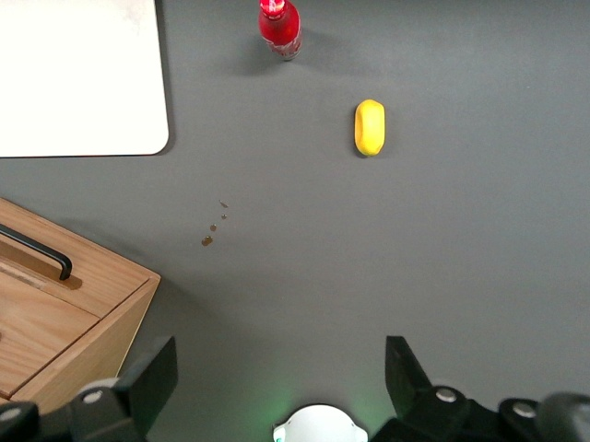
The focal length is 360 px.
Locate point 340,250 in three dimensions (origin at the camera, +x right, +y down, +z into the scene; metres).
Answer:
(0.072, 0.051, 0.618)

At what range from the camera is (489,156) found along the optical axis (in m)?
0.57

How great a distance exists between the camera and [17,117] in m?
0.57

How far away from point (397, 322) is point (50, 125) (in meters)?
0.69

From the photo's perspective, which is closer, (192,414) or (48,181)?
(48,181)

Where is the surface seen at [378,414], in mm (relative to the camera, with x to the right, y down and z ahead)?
(157, 386, 703)

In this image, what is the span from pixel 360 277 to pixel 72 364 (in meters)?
0.44

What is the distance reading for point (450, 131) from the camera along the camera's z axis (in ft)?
1.84

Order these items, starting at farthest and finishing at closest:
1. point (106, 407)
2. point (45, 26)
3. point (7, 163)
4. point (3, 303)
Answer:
point (7, 163)
point (45, 26)
point (3, 303)
point (106, 407)

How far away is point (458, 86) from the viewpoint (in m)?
0.55

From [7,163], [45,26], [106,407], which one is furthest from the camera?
[7,163]

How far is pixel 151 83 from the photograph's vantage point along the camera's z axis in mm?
554

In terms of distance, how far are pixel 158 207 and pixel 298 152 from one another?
258 mm

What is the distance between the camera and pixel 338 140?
0.57m

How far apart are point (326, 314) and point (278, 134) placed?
33.0 cm

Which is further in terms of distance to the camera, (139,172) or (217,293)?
(217,293)

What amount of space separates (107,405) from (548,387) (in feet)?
2.74

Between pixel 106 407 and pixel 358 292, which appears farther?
pixel 358 292

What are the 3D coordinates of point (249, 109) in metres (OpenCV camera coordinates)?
(-0.079, -0.178, 0.562)

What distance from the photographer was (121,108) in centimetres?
56.5

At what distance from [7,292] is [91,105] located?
1.000 feet

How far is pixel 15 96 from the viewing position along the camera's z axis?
1.853 ft

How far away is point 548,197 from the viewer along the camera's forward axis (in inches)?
23.03
